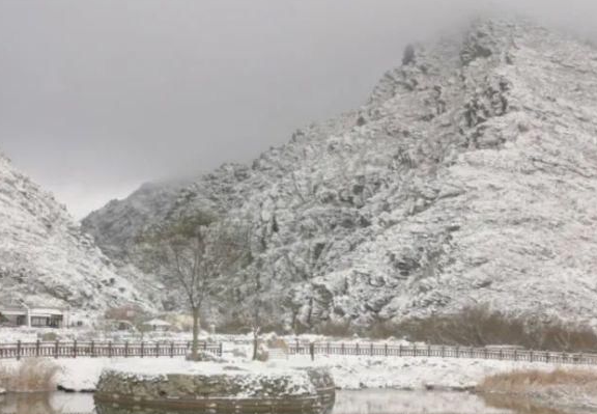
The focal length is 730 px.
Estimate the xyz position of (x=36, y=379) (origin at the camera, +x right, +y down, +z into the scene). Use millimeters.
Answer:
(-12764, 8418, 34591)

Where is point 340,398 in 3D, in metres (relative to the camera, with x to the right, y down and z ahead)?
(2.07, 9.75, 37.40)

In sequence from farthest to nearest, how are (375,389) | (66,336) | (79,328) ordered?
(79,328) > (66,336) > (375,389)

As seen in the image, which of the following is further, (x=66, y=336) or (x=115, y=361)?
(x=66, y=336)

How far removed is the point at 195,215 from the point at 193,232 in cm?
754

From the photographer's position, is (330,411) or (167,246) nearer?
(330,411)

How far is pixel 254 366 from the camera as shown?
31331 mm

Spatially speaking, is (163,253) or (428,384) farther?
(163,253)

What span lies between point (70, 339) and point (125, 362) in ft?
73.1

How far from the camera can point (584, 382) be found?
4298cm

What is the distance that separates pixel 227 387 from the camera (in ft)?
96.0

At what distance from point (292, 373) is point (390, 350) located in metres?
30.2

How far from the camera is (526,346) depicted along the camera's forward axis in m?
78.4

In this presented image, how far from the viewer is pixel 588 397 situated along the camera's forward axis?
38702 mm

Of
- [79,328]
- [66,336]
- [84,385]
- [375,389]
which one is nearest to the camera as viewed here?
[84,385]

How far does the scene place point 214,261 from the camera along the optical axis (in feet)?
159

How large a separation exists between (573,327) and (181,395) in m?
62.5

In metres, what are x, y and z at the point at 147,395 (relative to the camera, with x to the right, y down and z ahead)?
(-6.17, 7.72, 29.37)

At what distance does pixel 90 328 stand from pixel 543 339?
1893 inches

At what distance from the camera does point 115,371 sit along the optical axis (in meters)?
30.9

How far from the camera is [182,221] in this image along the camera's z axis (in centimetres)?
5996

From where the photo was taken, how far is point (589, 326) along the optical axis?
82.8 meters

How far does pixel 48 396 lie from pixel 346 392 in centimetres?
1660
